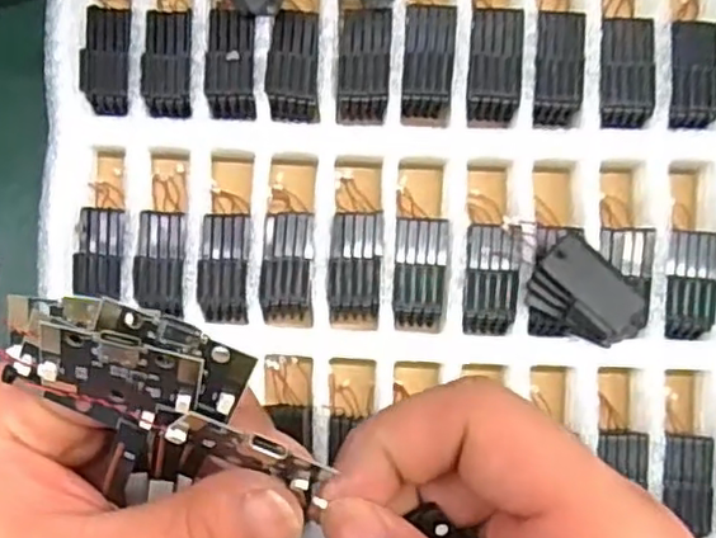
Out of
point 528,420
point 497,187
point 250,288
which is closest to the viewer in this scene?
point 528,420

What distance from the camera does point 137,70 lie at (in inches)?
12.01

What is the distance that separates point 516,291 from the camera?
30.9cm

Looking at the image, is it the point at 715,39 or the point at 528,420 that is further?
the point at 715,39

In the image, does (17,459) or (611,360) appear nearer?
(17,459)

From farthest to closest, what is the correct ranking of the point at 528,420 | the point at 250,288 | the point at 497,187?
the point at 497,187 > the point at 250,288 > the point at 528,420

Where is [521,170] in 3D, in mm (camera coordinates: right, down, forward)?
(59, -36, 319)

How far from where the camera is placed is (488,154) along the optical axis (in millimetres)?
319

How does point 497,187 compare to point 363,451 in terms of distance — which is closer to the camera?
point 363,451

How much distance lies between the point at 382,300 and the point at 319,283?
0.082 ft

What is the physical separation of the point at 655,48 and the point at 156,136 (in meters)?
0.192

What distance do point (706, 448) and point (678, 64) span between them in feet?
0.472

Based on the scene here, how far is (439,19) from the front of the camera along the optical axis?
32.1 centimetres

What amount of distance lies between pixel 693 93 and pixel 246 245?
0.177 meters

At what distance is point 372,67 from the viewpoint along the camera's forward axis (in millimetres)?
316

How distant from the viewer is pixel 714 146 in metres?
0.324

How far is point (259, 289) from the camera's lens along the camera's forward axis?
30.0 centimetres

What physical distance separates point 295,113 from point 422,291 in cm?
8.4

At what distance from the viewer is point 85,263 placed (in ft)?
0.969

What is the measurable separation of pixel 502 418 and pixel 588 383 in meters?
0.150

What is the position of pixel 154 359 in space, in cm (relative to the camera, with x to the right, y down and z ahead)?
(-4.4, 1.9, 16.1)

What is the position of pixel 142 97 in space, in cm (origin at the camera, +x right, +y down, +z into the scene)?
(-8.5, -6.6, 30.5)

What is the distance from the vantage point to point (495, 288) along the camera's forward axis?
31.0 cm
